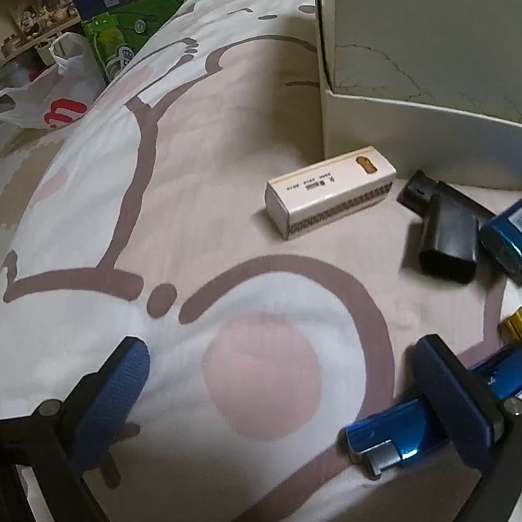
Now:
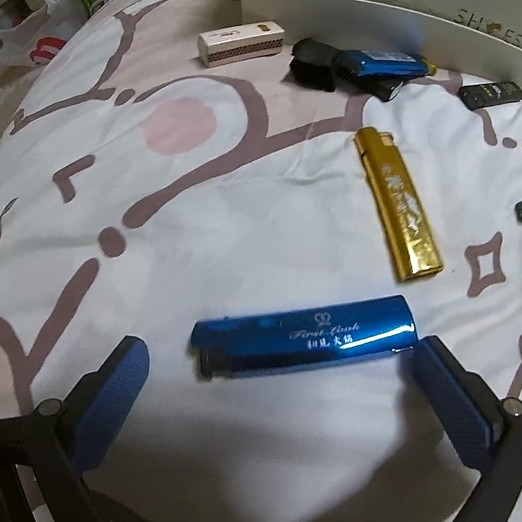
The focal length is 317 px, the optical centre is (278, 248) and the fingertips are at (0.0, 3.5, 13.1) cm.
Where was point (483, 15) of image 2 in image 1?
out of view
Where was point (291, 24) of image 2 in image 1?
[397, 150]
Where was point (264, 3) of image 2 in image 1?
[360, 117]
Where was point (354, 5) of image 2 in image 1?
[485, 126]
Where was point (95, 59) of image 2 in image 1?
[104, 188]
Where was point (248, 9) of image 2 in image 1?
[337, 126]
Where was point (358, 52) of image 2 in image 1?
[509, 225]
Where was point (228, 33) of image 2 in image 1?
[317, 181]
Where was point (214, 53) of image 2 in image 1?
[298, 221]
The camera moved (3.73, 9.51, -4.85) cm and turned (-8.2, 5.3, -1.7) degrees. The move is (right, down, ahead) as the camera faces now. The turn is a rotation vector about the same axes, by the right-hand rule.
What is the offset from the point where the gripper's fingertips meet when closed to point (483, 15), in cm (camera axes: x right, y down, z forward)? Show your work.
Match in image 1: out of view, so can't triangulate
Depth ≈ 14.6 cm
Right of the camera ≈ 14.9 cm
Down from the camera ≈ -17.0 cm
Offset = (right, down, depth) - fingertips = (14.9, -17.0, 14.6) - (0.0, 3.5, 13.1) = (14.9, -20.5, 1.5) cm
Between the fingers? no
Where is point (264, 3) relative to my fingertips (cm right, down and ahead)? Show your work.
Match in image 1: (360, 117)
Lens distortion: too large to triangulate
Depth ≈ 17.0 cm
Right of the camera ≈ -1.0 cm
Down from the camera ≈ -16.9 cm
Offset = (right, down, depth) - fingertips = (-1.0, -16.9, 17.0) - (0.0, 3.5, 13.1) = (-1.0, -20.4, 3.9) cm
Between the fingers? no
